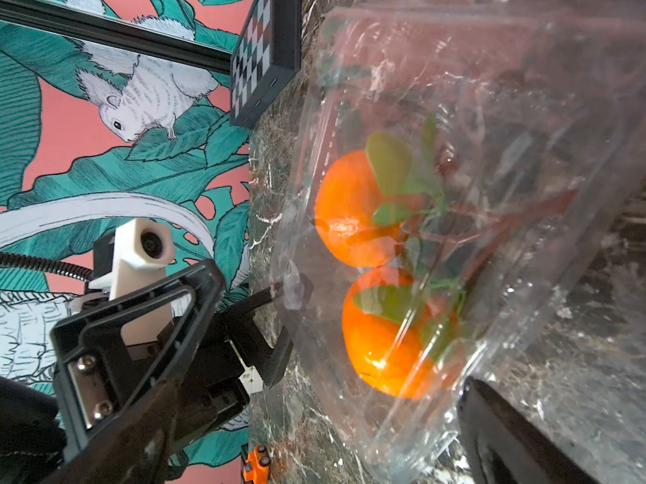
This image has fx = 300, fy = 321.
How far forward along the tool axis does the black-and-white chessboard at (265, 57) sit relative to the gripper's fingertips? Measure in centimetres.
36.6 centimetres.
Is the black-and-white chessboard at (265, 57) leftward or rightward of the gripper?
Left.
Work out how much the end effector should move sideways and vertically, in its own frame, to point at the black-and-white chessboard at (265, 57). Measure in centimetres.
6.9 centimetres to the left, then 9.0 centimetres up.
